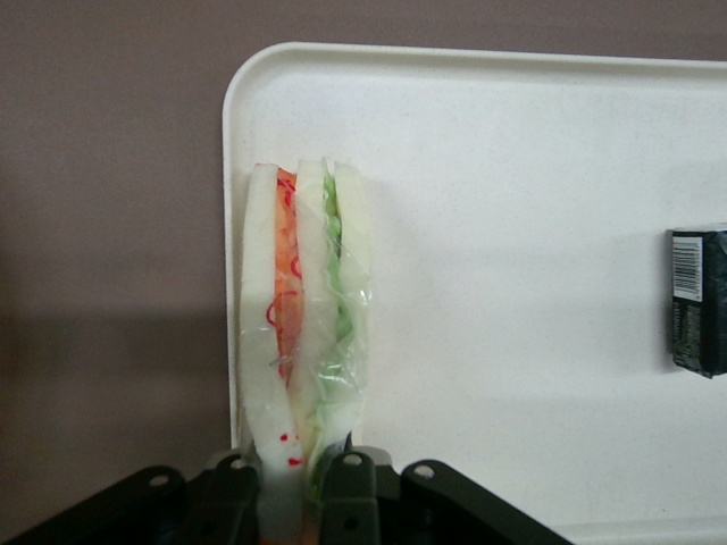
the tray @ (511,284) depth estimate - 0.229 m
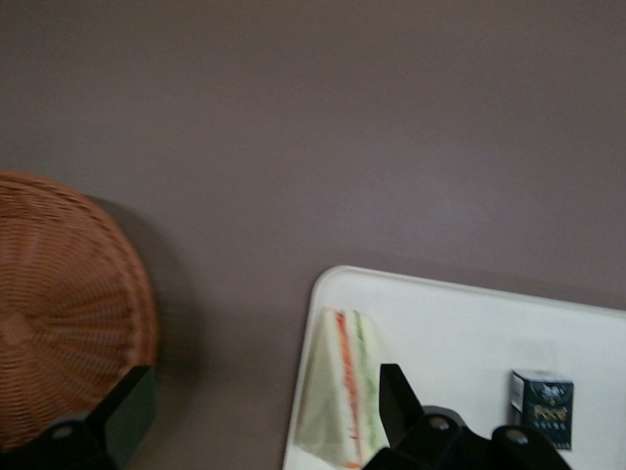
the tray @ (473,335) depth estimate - 0.404 m
